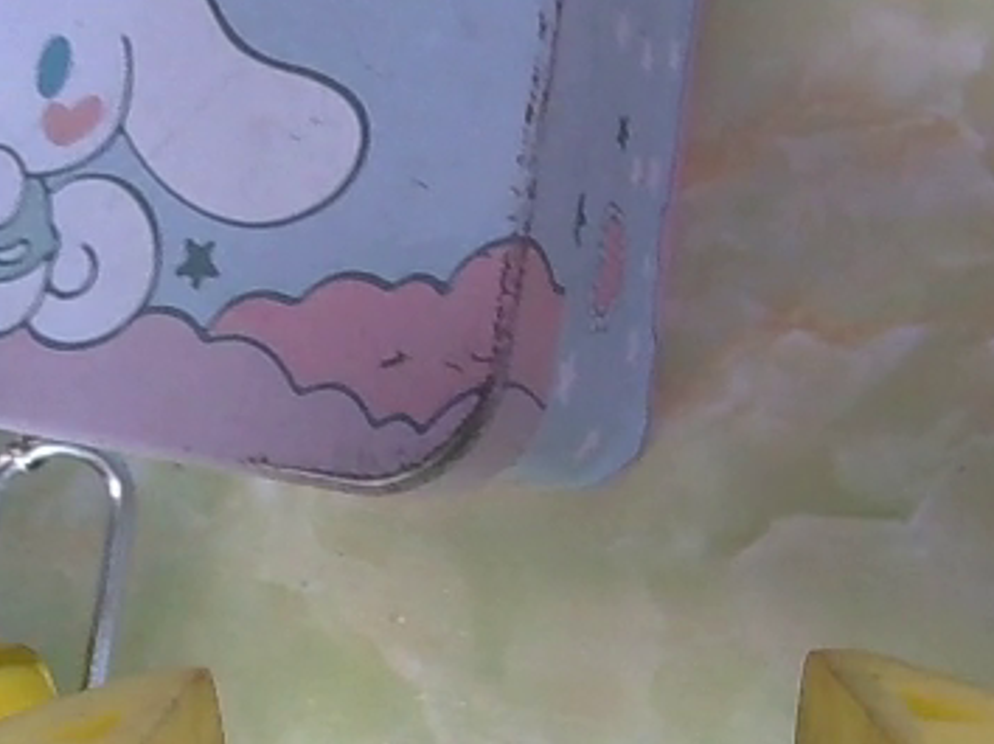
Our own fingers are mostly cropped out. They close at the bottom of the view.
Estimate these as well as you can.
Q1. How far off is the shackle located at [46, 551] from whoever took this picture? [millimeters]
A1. 215

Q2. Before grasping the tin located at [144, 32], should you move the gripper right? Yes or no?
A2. No

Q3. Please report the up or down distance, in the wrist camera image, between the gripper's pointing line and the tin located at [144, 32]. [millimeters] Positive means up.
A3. 44

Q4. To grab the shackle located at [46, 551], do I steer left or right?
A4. left

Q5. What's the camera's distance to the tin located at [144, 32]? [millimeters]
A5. 133

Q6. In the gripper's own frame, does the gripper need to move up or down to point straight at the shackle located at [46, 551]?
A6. down

